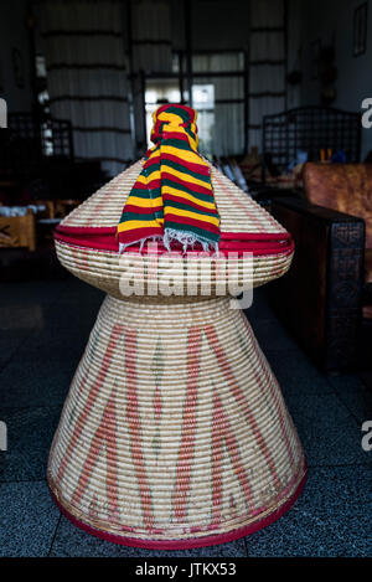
Query: The conical basket lid at pixel x=227, y=200 and the woven basket at pixel x=175, y=391: distance? Round it.
Result: I'd say 0.4 meters.
Query: Can you tell how far the colorful striped scarf at pixel x=171, y=188 is from the camera? Round it.
Result: Its depth is about 1.6 meters.
Query: Is the conical basket lid at pixel x=227, y=200 out past 4 meters from the camera?
Result: no
Query: Report the point-to-point distance between the basket base rim at pixel x=190, y=540 and the colorful striped scarf at pixel x=171, y=188. Round it.
Result: 0.8 meters
Query: Estimate the true distance between the point at x=148, y=402 and the point at x=195, y=262. Round it.
Result: 0.3 meters
Query: distance from camera to the point at x=195, y=262? Round it.
Result: Estimated at 1.5 meters.
Query: From where this photo was taken, how far away is the basket base rim at pixel x=190, y=540? Round it.
Result: The camera is 1.6 meters from the basket base rim at pixel x=190, y=540.
